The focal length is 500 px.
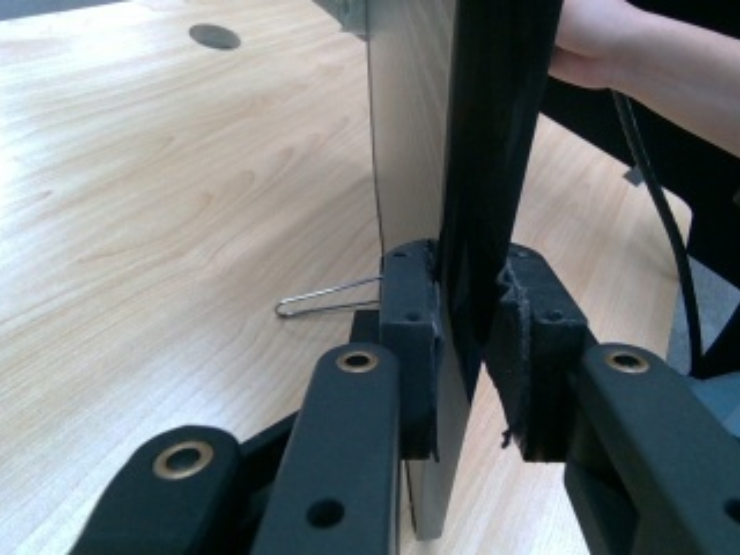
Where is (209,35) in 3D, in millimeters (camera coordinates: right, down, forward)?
(-159, -241, 513)

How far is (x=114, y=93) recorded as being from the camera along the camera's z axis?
1.354ft

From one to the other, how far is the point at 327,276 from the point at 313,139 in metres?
0.157

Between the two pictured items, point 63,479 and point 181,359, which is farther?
point 181,359

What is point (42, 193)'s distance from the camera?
12.98 inches

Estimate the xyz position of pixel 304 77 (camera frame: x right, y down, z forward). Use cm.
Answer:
(-6.5, -20.1, 51.1)

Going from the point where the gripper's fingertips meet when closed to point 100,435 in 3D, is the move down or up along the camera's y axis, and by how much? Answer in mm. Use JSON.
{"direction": "down", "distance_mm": 67}

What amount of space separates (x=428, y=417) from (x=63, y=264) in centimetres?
28.7

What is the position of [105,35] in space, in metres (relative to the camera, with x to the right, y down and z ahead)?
(-0.234, -0.214, 0.462)

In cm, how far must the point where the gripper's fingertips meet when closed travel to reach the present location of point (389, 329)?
3.6

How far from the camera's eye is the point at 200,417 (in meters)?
0.263

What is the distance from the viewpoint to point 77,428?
0.245 meters

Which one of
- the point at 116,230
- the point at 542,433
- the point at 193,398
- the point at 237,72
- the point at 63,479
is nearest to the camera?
the point at 542,433

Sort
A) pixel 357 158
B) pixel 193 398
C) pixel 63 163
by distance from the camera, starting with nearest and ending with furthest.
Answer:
pixel 193 398 < pixel 63 163 < pixel 357 158

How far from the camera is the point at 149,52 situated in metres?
0.465

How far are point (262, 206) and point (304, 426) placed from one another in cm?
32.7

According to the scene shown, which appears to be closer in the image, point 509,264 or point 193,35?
point 509,264

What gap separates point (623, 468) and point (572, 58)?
0.387m

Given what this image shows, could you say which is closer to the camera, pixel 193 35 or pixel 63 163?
pixel 63 163

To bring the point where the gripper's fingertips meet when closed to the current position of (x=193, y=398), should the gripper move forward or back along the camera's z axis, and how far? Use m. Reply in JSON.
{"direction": "forward", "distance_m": 0.156}

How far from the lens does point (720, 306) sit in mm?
1269

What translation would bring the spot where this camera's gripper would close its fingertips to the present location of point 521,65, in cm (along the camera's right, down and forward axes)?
(0.3, -3.8, -4.2)

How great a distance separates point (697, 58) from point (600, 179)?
0.740 ft

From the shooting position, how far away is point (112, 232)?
0.324 m

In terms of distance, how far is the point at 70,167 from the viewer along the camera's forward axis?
1.148ft

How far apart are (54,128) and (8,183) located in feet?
0.206

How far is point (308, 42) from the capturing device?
56.4 centimetres
